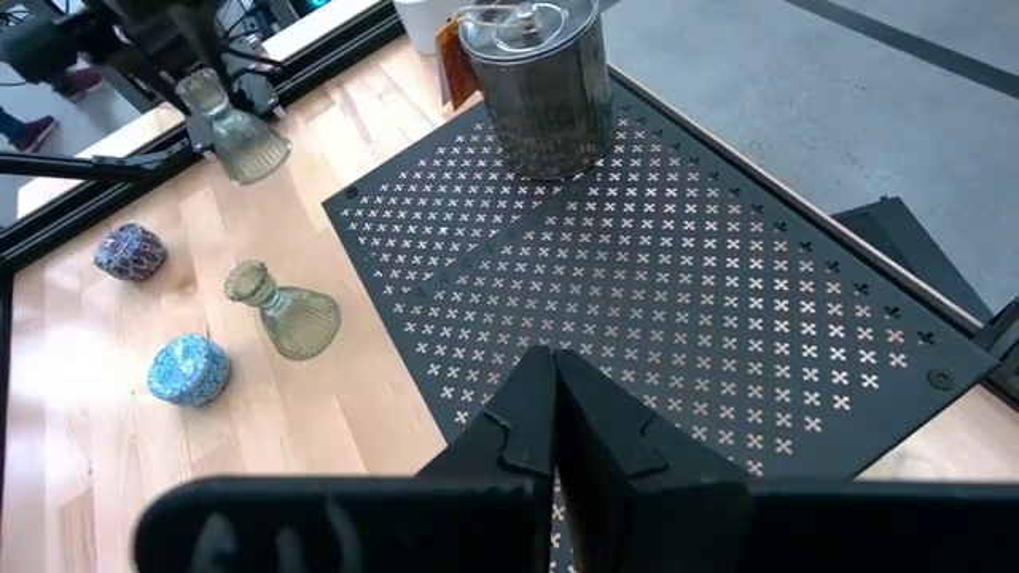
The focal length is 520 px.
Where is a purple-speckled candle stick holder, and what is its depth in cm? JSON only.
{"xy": [132, 252], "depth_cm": 56.5}
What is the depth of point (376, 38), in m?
0.700
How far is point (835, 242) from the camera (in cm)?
25.7
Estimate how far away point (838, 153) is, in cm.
138.0
